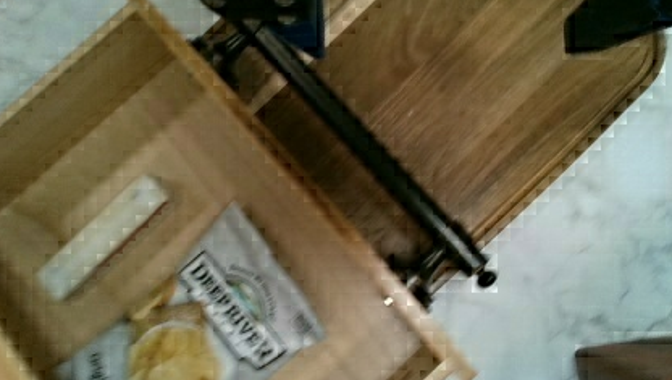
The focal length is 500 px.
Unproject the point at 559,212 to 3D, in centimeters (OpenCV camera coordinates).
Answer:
(19.3, 1.9, 42.8)

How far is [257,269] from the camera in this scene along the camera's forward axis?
393 millimetres

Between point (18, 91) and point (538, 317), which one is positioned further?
point (18, 91)

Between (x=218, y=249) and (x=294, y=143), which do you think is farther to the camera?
(x=294, y=143)

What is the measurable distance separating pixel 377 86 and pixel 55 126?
0.270 meters

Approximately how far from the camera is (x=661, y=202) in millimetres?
421

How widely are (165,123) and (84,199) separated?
9.5 centimetres

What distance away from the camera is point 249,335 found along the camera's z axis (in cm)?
37.6

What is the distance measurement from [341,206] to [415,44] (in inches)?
6.30

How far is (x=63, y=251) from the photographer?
1.305 feet

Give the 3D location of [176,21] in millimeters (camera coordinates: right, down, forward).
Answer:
(-152, -161, 480)

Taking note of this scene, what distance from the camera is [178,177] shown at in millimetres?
432

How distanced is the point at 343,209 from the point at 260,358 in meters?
0.138

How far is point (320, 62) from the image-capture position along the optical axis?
450 millimetres

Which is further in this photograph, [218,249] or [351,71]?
[351,71]

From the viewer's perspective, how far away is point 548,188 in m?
0.432

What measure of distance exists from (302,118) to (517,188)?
0.641 feet

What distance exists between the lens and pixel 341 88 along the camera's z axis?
44.6cm

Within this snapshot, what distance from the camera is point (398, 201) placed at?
36.3 cm

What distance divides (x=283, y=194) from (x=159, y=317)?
135 millimetres

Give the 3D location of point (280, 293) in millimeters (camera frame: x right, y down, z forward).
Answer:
(-43, 81, 390)
